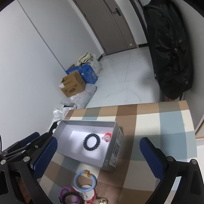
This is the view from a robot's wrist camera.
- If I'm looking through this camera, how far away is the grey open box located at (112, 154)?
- About 17 cm.
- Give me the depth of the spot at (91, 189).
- About 14 cm.
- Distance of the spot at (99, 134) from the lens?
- About 26 cm.
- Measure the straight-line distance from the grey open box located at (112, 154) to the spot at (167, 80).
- About 36 cm.
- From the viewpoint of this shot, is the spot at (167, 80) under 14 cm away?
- No.
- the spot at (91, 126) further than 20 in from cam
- No.
